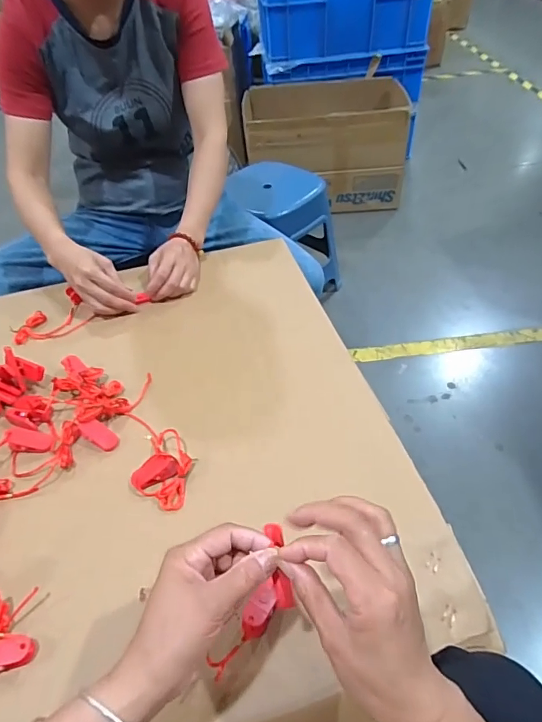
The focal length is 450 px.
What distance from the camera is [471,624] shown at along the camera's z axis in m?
0.399

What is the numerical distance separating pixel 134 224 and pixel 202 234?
0.248 metres

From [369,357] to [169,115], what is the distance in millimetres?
702

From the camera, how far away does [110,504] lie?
0.468 meters

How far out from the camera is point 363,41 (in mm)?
1626

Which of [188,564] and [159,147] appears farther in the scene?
[159,147]

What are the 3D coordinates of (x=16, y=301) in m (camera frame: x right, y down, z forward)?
(-0.393, -0.092, 0.701)

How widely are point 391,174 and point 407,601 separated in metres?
1.540

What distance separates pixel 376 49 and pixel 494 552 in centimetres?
168.6

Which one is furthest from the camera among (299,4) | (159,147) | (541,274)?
(299,4)

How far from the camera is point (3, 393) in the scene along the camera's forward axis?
0.561 meters

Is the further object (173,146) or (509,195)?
(509,195)

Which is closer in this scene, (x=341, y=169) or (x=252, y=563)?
(x=252, y=563)

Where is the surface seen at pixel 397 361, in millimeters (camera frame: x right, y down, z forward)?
(316, 1, 1138)

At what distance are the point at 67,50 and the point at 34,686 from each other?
863 mm

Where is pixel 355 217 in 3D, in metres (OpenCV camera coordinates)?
(0.313, -0.530, 1.678)

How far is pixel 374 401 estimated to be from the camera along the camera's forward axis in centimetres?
54.4

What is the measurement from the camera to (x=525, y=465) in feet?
2.998

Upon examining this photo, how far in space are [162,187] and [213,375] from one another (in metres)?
0.490

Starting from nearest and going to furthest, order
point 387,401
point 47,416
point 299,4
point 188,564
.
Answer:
point 188,564 → point 47,416 → point 387,401 → point 299,4

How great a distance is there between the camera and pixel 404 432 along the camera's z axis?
102.8 centimetres

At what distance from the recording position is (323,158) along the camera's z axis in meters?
1.535

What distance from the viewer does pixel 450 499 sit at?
3.038 ft
